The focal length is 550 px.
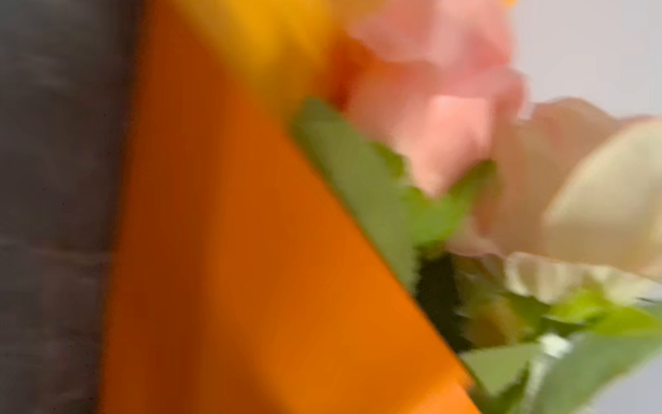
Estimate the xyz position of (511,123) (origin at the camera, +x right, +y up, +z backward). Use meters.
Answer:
(0.046, 0.019, -0.142)

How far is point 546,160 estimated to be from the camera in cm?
13.6

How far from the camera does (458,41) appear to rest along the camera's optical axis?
0.131m

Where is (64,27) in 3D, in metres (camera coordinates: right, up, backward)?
(-0.035, 0.022, -0.077)

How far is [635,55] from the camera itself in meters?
0.270

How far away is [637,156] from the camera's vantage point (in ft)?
0.434

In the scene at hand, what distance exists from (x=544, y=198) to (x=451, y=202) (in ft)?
0.073

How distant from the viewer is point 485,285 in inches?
5.96

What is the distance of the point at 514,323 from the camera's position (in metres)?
0.149

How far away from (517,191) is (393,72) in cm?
4.2

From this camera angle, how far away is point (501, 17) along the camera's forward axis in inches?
5.37

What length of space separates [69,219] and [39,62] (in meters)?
0.020

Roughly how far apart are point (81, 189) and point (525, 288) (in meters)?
0.110

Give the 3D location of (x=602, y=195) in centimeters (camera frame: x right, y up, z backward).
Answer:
(6.5, 0.2, -13.3)

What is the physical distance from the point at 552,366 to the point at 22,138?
0.459ft

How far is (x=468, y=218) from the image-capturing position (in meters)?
0.146

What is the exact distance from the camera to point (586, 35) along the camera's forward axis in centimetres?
26.2
